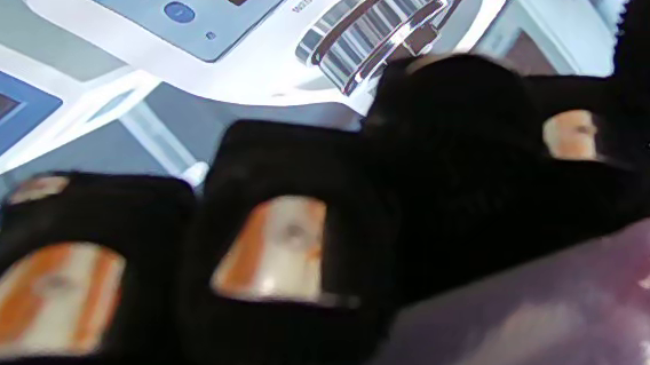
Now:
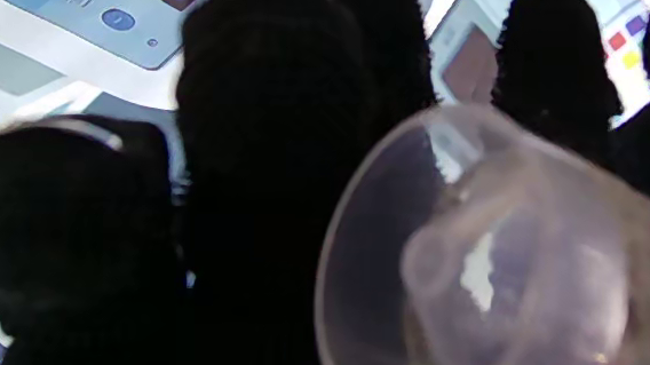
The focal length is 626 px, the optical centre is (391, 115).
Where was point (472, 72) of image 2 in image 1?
hidden
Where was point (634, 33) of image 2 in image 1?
out of view
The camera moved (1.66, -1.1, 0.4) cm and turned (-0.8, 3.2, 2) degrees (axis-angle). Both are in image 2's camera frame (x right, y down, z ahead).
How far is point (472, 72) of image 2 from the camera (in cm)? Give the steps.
In image 1: hidden, so can't triangulate
Depth ≈ 101.6 cm
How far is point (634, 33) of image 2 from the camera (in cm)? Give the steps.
In image 1: out of view, so can't triangulate
Depth ≈ 135.3 cm
